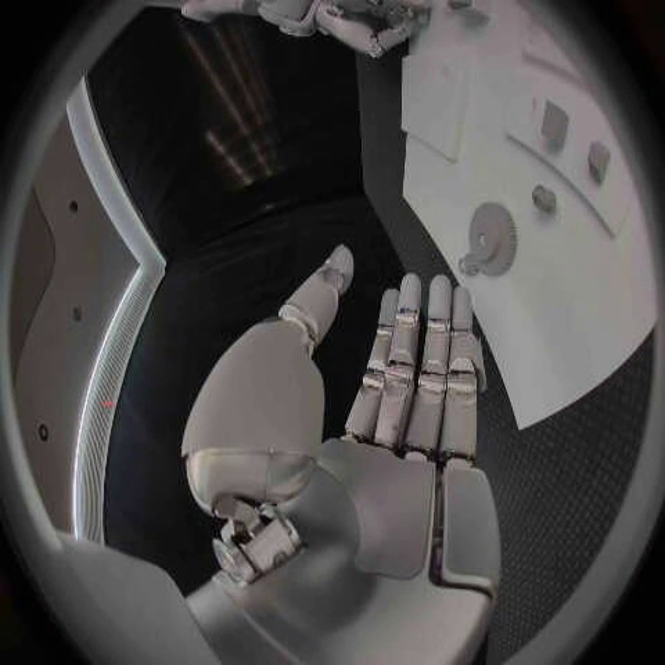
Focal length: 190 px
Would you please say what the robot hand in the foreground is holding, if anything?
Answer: nothing
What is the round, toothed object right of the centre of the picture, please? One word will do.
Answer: gear
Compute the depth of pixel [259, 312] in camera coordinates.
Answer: 79.7 cm
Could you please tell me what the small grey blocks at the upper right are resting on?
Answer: a white surface
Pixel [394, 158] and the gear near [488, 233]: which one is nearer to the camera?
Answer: the gear near [488, 233]
